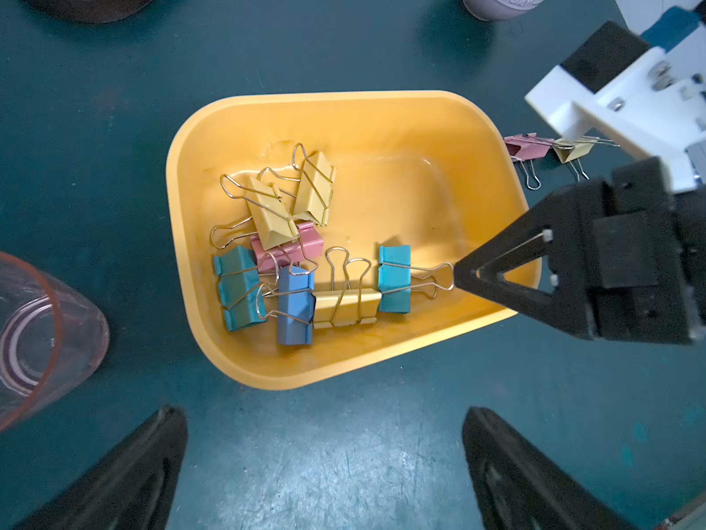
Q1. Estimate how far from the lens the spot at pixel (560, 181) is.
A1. 36.1 cm, roughly.

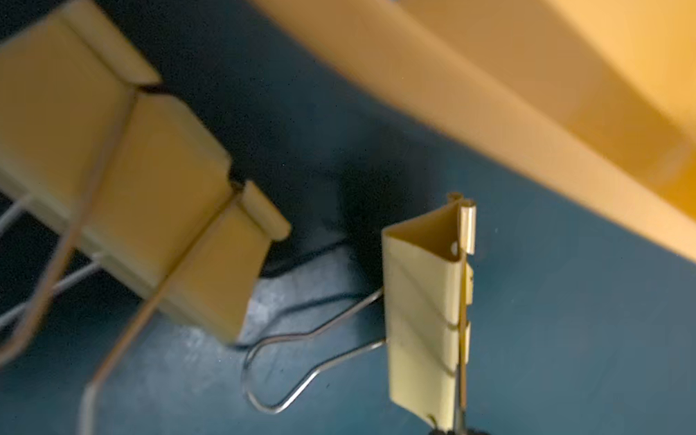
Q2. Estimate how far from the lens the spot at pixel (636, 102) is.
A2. 15.0 cm, roughly.

